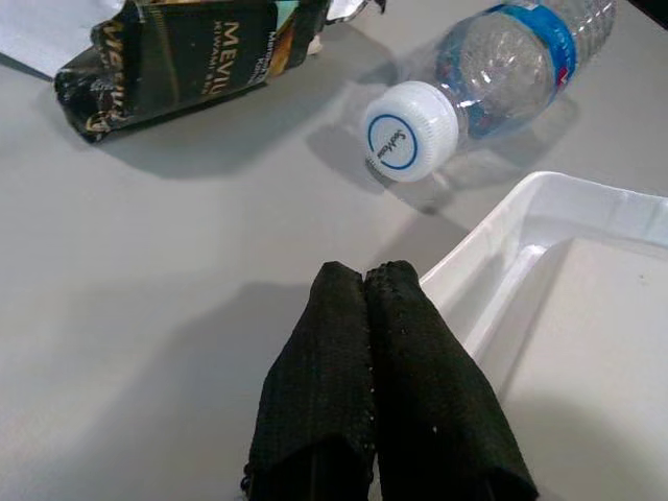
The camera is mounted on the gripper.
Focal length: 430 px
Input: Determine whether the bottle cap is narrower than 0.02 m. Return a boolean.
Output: false
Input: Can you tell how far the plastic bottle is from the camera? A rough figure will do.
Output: 0.16 m
